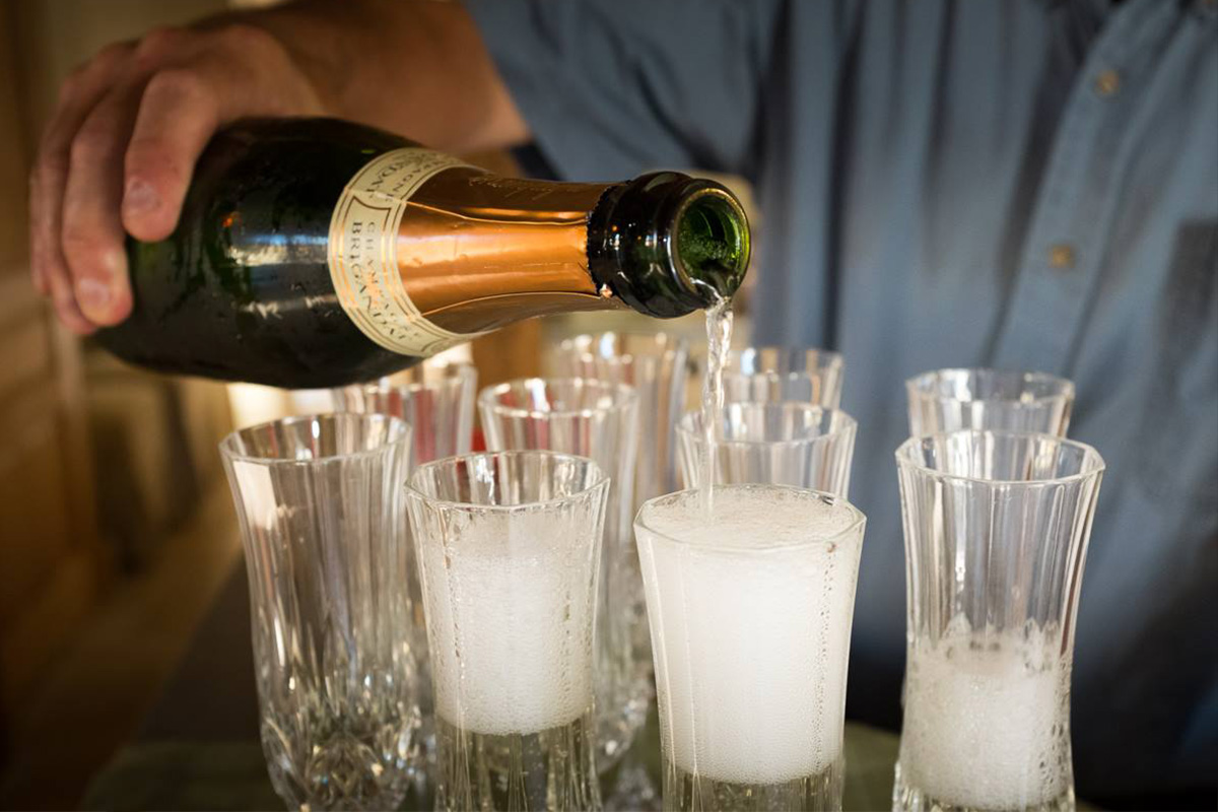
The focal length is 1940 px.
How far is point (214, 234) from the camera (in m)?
0.596
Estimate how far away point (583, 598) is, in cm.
49.6
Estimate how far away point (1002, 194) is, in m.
0.795
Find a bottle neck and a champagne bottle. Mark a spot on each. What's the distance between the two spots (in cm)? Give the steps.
Bottle neck: at (566, 248), depth ~ 52.0 cm
Champagne bottle: at (400, 255), depth ~ 54.8 cm
Offset in the image plane ~ 4.8 cm
Depth offset = 54.8 - 52.0 = 2.8 cm
Straight-line distance = sqrt(offset in the image plane**2 + depth offset**2) = sqrt(4.8**2 + 2.8**2) = 5.6 cm
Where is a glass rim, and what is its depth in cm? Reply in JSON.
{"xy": [755, 548], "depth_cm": 45.8}
